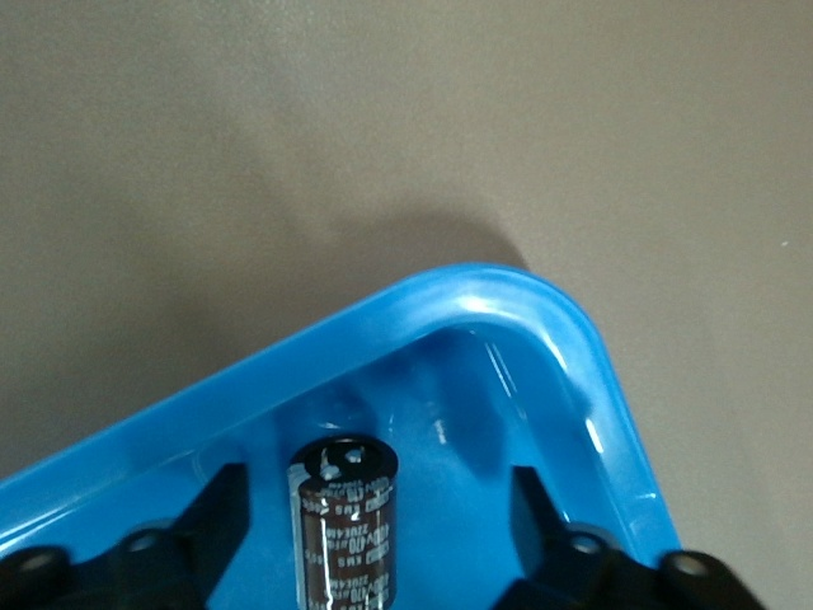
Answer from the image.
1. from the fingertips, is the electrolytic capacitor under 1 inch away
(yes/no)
No.
